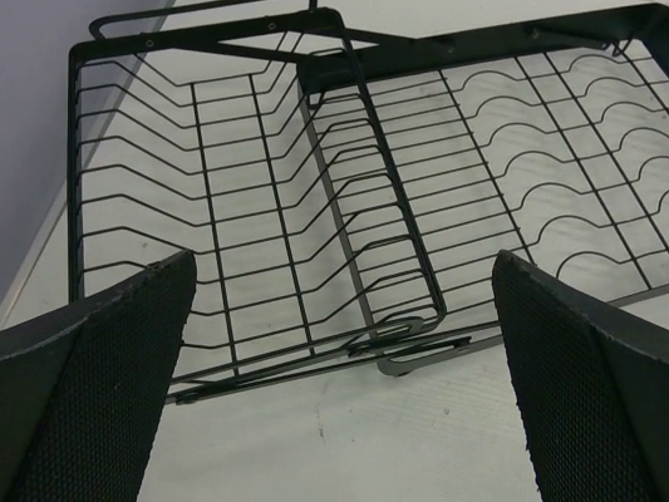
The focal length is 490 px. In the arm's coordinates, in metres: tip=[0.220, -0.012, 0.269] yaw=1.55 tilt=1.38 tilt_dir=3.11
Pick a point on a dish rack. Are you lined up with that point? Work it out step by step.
Dish rack: at (247, 143)
Where the gripper would land if lowered straight down: (330, 411)
Error right in the picture ≈ -0.088 m
Error up in the picture ≈ 0.239 m
Picture right, in the arm's axes = (cos(yaw), sin(yaw)) = (cos(1.55), sin(1.55)) = (0.021, 1.000)
Picture up, in the arm's axes = (-sin(yaw), cos(yaw)) = (-1.000, 0.021)
Move = error right × picture right + error up × picture up = -0.088 × (0.021, 1.000) + 0.239 × (-1.000, 0.021) = (-0.241, -0.083) m
Target = tip + move = (0.220, -0.012) + (-0.241, -0.083) = (-0.021, -0.095) m
Distance to move = √((-0.241)² + (-0.083)²) = 0.255 m
Lined up (within 0.02 m)? 0.255 ≥ 0.02, so no
